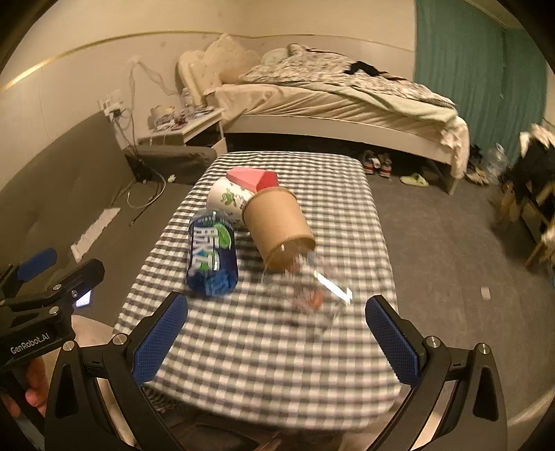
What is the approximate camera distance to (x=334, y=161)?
514 mm

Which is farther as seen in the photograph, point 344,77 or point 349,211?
point 344,77

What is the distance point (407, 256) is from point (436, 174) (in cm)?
98.5

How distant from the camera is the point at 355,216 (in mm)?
369

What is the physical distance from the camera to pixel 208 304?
10.33 inches

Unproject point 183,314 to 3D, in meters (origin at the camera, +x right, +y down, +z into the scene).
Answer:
(-0.049, 0.042, 0.099)

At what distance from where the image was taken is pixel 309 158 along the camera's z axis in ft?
1.73

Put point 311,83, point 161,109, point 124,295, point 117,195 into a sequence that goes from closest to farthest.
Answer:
point 124,295, point 117,195, point 161,109, point 311,83

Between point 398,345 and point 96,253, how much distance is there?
2.931 ft

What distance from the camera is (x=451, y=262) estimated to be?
847mm

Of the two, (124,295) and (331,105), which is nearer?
(124,295)

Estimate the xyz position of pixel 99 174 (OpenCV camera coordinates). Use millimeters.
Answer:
(-824, -271, 709)

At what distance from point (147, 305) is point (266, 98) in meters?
1.40

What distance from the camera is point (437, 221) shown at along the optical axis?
41.70 inches

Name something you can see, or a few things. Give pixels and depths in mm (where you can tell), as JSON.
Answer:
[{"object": "brown paper cup", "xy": [278, 229], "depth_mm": 255}, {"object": "blue-labelled bottle", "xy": [212, 257], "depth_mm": 239}, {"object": "clear glass cup", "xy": [308, 291]}, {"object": "checked table", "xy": [264, 350], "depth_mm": 219}, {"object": "white printed cup", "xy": [231, 201], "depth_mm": 326}, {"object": "pink box", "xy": [252, 177], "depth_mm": 363}]

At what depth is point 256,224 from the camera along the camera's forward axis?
10.75 inches

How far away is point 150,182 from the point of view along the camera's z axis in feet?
2.92

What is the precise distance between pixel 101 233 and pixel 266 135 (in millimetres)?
1339
